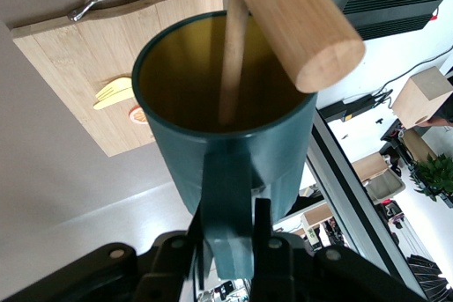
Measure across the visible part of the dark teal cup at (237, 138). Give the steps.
Physical size ≈ 7.5 cm
Endpoints: (170, 170), (315, 102)
Size in the image = √((315 − 170)² + (170 − 102)²) = 160 px
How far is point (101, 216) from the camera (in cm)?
88.6
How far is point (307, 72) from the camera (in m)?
0.100
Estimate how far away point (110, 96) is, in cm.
49.1
